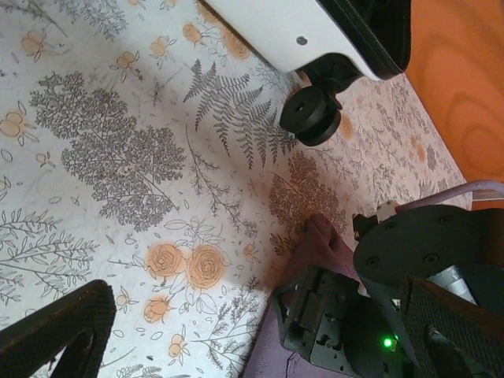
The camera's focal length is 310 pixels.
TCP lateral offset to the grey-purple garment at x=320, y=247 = 7.2 centimetres to the right
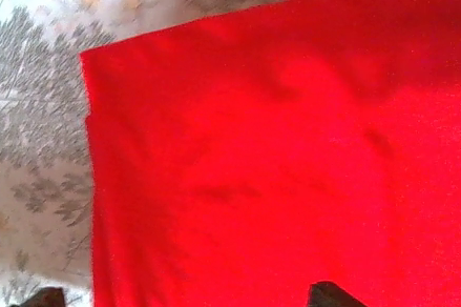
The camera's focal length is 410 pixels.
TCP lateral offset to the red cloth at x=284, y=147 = 4.2 centimetres to the right
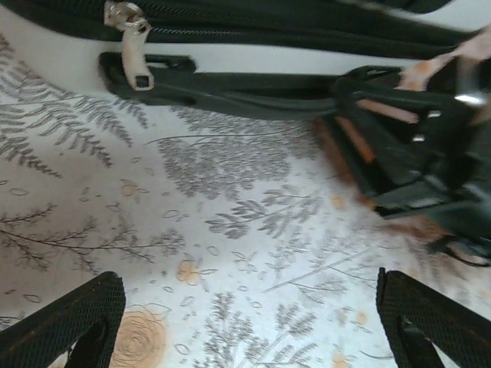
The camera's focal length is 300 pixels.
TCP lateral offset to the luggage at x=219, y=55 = 1.7 centimetres to the left
